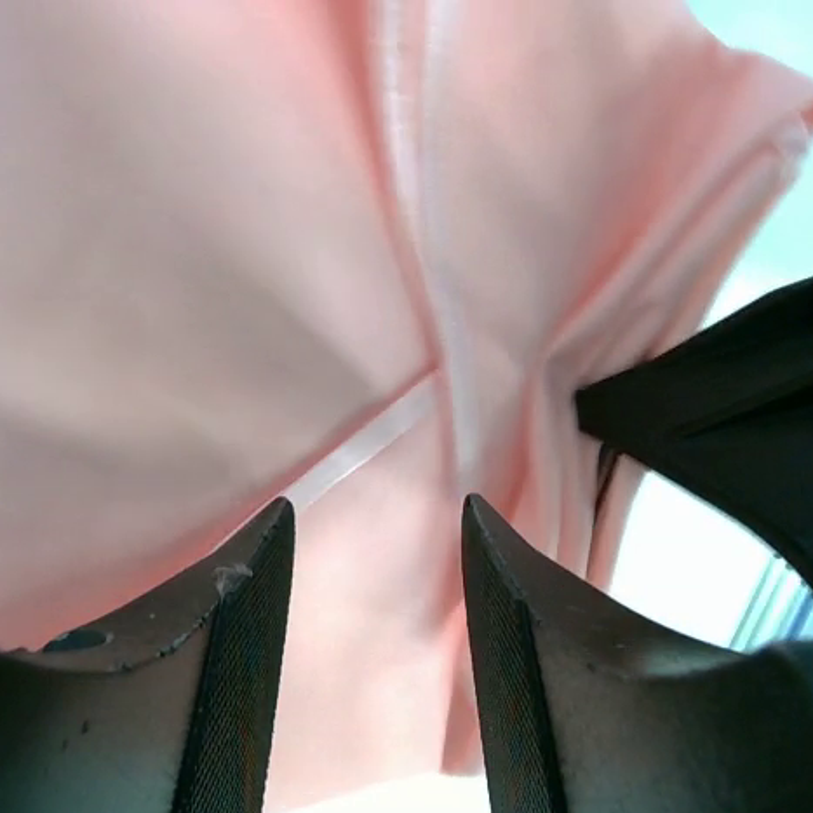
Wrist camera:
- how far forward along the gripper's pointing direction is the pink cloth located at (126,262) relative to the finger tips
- 27 millimeters
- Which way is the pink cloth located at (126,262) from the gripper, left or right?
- Left
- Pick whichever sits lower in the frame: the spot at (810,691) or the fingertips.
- The spot at (810,691)
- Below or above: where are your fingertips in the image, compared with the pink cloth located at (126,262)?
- Below
